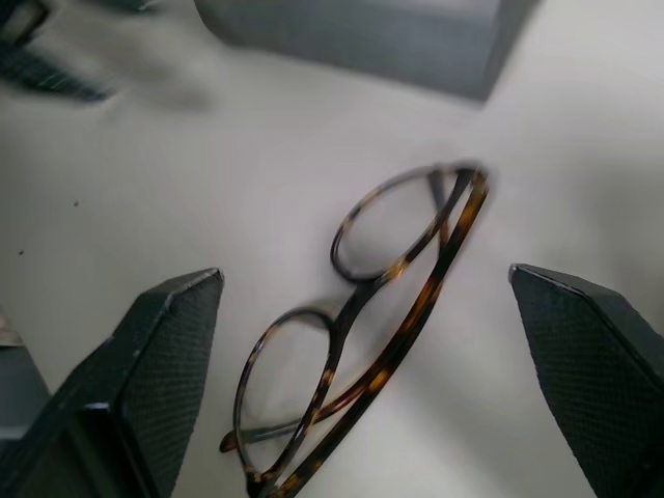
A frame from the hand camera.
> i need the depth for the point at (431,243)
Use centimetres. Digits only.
15.4
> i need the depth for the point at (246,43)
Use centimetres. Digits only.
22.0
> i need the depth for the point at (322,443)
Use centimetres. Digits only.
13.6
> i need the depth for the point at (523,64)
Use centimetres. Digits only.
17.0
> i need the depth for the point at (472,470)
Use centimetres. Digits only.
11.8
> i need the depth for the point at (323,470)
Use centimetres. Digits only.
13.6
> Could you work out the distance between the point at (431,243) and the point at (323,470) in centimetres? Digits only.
8.8
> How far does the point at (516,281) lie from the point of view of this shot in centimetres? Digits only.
9.7
